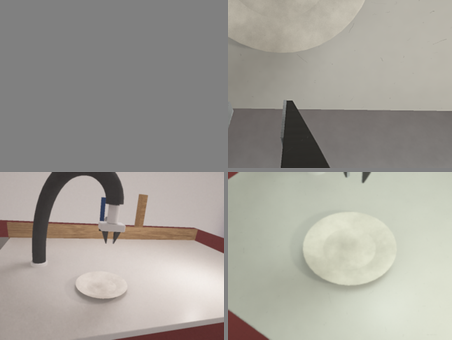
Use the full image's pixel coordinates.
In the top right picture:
At what distance from the camera does pixel [342, 67] appear? Roughly is fine.
around 0.39 m

Estimate how far pixel [422, 55] lies from pixel [444, 167] in the physical scene. Roughly is fine.
around 0.41 m

0.7 m — is pixel [331, 33] closer than that to the camera? Yes or no?
yes

Need depth of pixel [444, 167] from the camera. Roughly is fine.
around 0.66 m

distance from camera to pixel [397, 160]? Roughly is fine.
around 0.65 m

